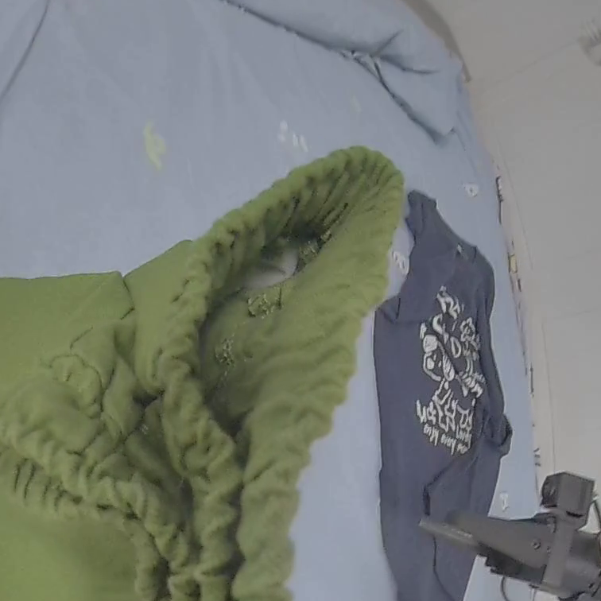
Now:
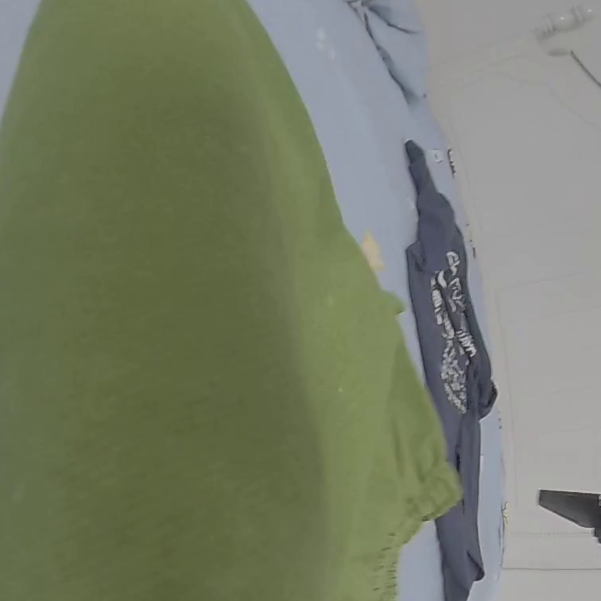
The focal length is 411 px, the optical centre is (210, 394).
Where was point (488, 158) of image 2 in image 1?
[538, 181]
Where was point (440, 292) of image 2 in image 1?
[435, 336]
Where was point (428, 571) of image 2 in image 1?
[372, 594]
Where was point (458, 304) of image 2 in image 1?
[469, 344]
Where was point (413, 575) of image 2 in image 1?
[342, 594]
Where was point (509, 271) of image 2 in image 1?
[557, 301]
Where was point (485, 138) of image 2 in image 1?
[535, 160]
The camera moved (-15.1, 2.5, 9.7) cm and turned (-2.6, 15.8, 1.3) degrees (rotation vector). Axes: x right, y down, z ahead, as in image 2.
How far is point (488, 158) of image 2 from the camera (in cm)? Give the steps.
Match in image 1: (538, 181)
Lens distortion: too large to triangulate
Depth by eye ≈ 82.2 cm
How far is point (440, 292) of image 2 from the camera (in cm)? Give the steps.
Match in image 1: (435, 336)
Lens distortion: too large to triangulate
Depth by eye ≈ 50.6 cm
